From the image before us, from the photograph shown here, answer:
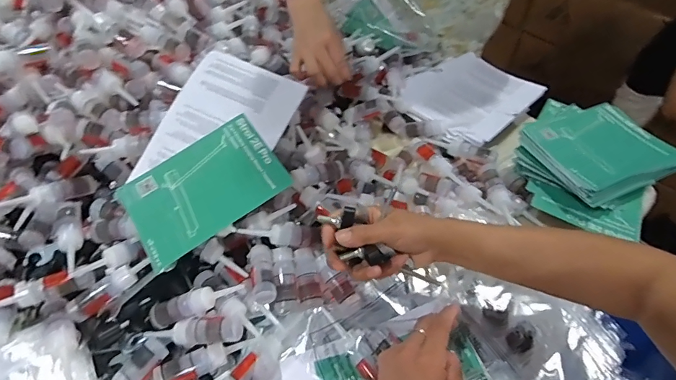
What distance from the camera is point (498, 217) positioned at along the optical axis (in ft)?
1.78

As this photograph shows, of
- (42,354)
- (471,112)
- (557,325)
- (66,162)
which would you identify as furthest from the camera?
(471,112)

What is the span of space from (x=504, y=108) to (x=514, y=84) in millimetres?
94

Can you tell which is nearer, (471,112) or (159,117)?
(159,117)

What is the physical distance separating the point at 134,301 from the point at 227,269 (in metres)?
0.11

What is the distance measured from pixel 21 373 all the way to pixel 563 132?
2.350 ft

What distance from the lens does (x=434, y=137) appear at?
644 mm

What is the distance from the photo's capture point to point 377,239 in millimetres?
399

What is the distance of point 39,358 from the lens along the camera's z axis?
1.342 ft

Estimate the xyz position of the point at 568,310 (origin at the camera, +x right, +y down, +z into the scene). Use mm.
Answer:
(278, 145, 489)

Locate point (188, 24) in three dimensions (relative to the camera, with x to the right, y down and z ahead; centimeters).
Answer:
(-21.4, -23.7, 57.2)

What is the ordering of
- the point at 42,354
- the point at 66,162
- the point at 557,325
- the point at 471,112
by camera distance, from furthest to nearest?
the point at 471,112 > the point at 66,162 > the point at 557,325 > the point at 42,354

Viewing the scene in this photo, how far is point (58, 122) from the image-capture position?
1.667ft

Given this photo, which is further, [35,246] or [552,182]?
[552,182]

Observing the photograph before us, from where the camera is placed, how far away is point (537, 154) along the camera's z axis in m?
0.55

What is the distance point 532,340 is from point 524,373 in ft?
0.14

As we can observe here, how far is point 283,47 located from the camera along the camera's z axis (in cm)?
66.0

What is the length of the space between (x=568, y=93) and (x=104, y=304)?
1641mm

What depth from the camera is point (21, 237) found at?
18.65 inches

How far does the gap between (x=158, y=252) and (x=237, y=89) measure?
22.2 centimetres

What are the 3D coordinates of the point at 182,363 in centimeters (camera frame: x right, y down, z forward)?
(-15.7, 17.5, 40.9)

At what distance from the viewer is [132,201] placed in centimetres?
46.7
